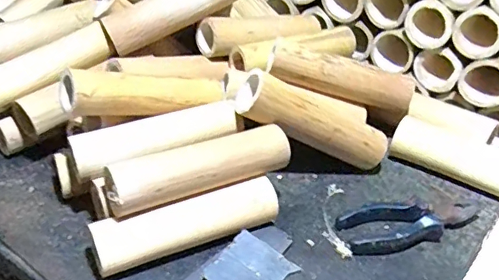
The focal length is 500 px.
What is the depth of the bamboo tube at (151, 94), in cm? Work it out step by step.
Edge pixels: (60, 91), (224, 92)
Physical size parallel to the image plane ≈ 17.5 cm
Apparent size = √((224 - 60)² + (92 - 91)²) = 164 px
Depth = focal length × physical size / apparent size = 500 × 17.5 / 164 = 53.4 cm
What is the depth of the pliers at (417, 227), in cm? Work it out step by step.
Edge pixels: (335, 219), (475, 219)
Physical size parallel to the image plane ≈ 14.5 cm
Apparent size = 475 - 335 = 140 px
Depth = focal length × physical size / apparent size = 500 × 14.5 / 140 = 51.8 cm
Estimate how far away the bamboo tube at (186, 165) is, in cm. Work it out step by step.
Edge pixels: (107, 194), (288, 139)
Physical size parallel to the image plane ≈ 18.5 cm
Apparent size = √((288 - 107)² + (194 - 139)²) = 189 px
Depth = focal length × physical size / apparent size = 500 × 18.5 / 189 = 48.9 cm
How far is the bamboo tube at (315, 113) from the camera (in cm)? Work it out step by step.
Edge pixels: (224, 78), (386, 152)
Physical size parallel to the image plane ≈ 19.8 cm
Apparent size = √((386 - 224)² + (152 - 78)²) = 178 px
Depth = focal length × physical size / apparent size = 500 × 19.8 / 178 = 55.6 cm
